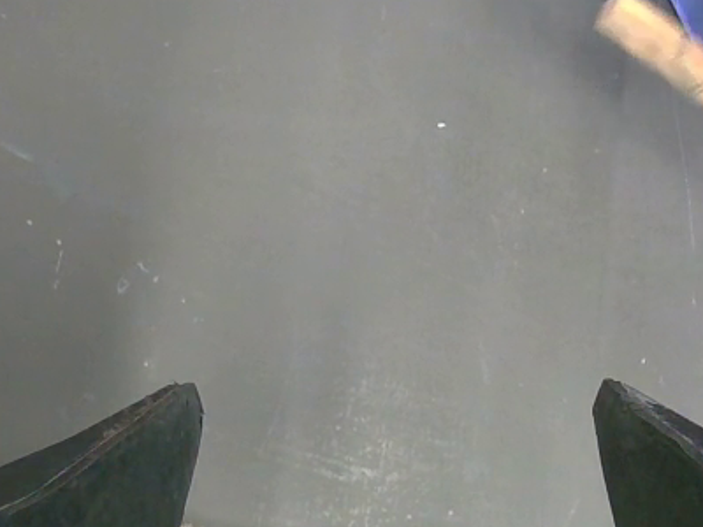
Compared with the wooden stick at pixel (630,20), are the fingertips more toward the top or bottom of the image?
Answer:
Bottom
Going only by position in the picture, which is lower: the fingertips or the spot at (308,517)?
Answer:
The spot at (308,517)
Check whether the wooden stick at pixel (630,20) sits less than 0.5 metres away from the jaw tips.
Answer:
Yes
